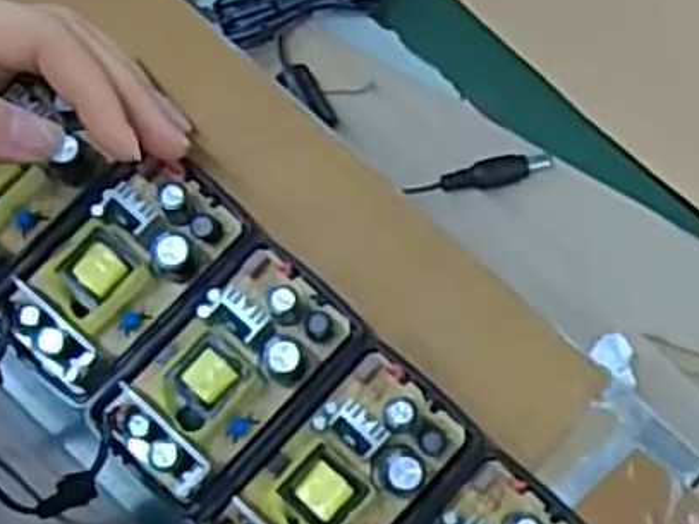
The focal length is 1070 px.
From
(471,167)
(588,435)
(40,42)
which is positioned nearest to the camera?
(40,42)

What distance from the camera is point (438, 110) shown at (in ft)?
1.357

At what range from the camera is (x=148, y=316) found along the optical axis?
34.2cm

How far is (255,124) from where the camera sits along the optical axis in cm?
36.2

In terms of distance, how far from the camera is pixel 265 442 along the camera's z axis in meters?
0.328

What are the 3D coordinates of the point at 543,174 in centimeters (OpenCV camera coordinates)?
(7.2, -3.3, 40.2)

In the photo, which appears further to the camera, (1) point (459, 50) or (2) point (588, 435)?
(1) point (459, 50)

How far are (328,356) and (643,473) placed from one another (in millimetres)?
104

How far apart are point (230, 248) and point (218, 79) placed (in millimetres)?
64

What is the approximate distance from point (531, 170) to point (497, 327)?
78 millimetres

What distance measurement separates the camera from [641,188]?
400mm

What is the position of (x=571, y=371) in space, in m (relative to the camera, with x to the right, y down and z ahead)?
(0.070, 0.035, 0.343)

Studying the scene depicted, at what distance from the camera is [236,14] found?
0.408 m

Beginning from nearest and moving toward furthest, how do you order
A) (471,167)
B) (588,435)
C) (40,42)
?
(40,42)
(588,435)
(471,167)

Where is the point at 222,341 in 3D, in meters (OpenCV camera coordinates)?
(-0.039, 0.024, 0.329)

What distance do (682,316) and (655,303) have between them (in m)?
0.011

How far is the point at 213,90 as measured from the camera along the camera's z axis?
14.46 inches

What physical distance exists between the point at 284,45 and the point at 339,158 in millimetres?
75

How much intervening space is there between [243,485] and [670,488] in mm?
132

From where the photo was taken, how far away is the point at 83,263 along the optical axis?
0.331m

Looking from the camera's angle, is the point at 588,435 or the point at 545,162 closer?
the point at 588,435

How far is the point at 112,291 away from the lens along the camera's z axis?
12.88 inches

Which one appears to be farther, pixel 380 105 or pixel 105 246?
pixel 380 105
